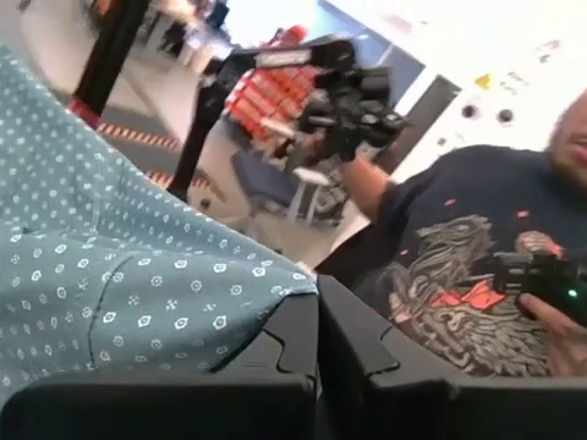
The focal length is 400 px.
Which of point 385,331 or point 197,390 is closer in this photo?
point 197,390

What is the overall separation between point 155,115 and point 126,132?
0.623 m

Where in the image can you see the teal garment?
(250,293)

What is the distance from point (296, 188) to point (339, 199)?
106.5cm

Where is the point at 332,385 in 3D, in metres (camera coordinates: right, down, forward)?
(0.008, 0.035, 0.083)

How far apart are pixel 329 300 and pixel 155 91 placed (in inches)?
170.57

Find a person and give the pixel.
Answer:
[495,245]

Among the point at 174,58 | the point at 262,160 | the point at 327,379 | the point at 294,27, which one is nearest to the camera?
the point at 327,379

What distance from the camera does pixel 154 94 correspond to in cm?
388.1

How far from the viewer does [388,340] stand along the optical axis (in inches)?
2.64

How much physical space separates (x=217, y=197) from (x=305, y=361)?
2.841 meters

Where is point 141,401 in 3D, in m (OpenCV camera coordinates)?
(-0.013, 0.016, 0.033)

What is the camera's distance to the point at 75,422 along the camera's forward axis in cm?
3.4

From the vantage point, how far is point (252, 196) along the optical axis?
2290mm

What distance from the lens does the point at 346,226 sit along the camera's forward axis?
359.7 cm

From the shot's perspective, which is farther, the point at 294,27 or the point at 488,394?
the point at 294,27

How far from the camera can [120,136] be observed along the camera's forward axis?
2.847 m

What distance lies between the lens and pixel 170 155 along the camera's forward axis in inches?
121.45

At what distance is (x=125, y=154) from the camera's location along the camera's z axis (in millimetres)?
2699
